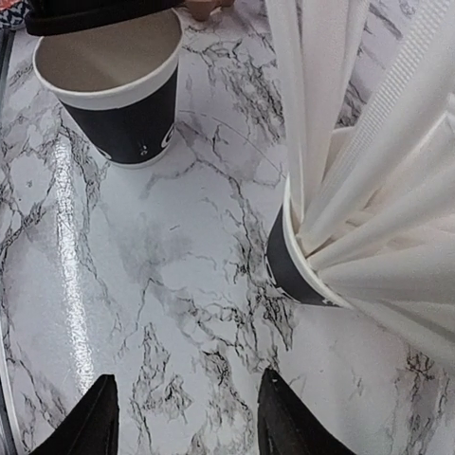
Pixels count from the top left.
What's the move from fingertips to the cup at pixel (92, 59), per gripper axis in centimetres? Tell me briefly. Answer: Move 5.9 centimeters left, 10.2 centimeters up and 15.0 centimeters forward.
